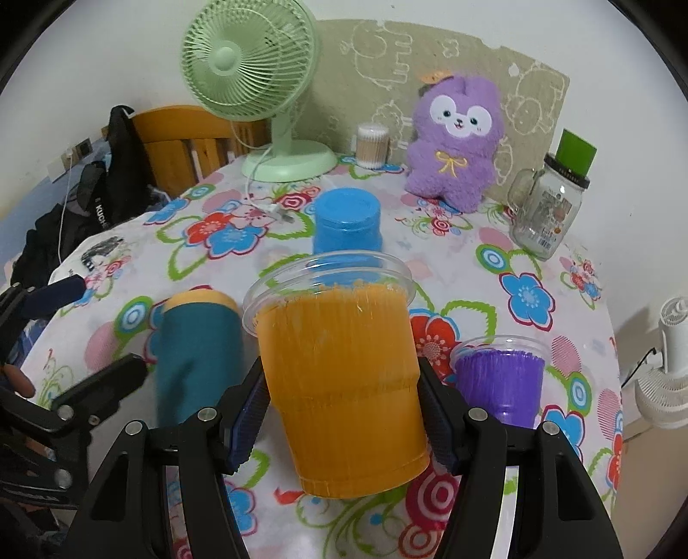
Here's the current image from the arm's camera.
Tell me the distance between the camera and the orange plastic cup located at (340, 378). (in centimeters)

around 7.8 centimetres

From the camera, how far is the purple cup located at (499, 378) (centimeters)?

around 13.2 centimetres

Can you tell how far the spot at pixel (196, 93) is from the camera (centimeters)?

around 26.6 centimetres

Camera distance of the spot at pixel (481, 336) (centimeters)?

around 21.7 centimetres

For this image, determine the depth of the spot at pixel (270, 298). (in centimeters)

around 9.0 centimetres

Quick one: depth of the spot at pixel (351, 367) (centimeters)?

around 7.9 centimetres

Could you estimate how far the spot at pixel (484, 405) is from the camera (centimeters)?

around 13.2 centimetres

